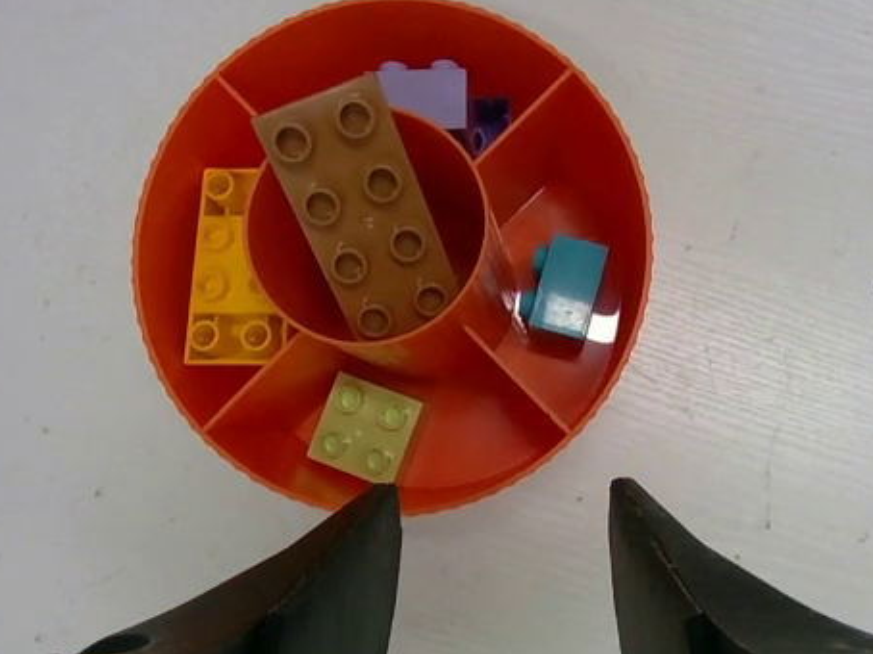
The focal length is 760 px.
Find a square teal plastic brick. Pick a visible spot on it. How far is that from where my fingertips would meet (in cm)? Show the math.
Where the fingertips would meet: at (503, 498), depth ≈ 14.9 cm
Square teal plastic brick: at (568, 264), depth ≈ 24.4 cm
Ahead = object depth − fingertip depth = 24.4 − 14.9 = 9.5 cm
Right of the fingertips ≈ 1.7 cm
Down from the fingertips ≈ -6.3 cm
Total distance = √(ahead² + right² + down²) = √(9.5² + 1.7² + (-6.3)²) = 11.5 cm
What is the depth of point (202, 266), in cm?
23.0
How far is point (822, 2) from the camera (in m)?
0.306
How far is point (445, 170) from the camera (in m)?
0.198
